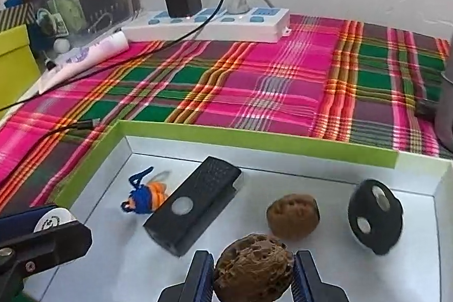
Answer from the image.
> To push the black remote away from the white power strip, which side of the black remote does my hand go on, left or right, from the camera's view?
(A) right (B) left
(A) right
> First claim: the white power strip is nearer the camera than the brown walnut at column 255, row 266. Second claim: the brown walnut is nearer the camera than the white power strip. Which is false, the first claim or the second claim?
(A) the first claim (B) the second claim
(A) the first claim
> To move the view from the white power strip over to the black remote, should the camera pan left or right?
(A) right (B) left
(B) left
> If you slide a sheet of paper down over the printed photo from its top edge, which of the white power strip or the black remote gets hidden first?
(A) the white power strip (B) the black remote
(A) the white power strip
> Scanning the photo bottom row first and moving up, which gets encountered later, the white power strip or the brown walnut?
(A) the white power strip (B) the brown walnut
(A) the white power strip
